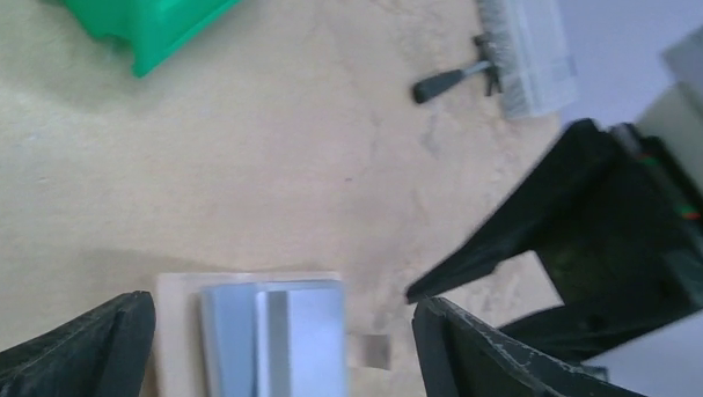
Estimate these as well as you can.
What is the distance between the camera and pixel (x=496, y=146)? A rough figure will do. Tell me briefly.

Around 56 centimetres.

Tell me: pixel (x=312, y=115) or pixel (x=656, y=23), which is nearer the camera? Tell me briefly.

pixel (x=312, y=115)

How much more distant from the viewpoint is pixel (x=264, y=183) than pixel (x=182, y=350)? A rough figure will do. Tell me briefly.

By about 7 centimetres.

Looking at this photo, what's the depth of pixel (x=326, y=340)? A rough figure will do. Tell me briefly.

Depth: 28 centimetres.

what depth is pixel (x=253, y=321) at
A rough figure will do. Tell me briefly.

Pixel (x=253, y=321) sits about 26 centimetres away.

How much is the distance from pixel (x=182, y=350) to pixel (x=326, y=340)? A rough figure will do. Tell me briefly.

approx 8 centimetres

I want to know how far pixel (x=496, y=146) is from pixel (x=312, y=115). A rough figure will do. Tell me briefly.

Roughly 28 centimetres.

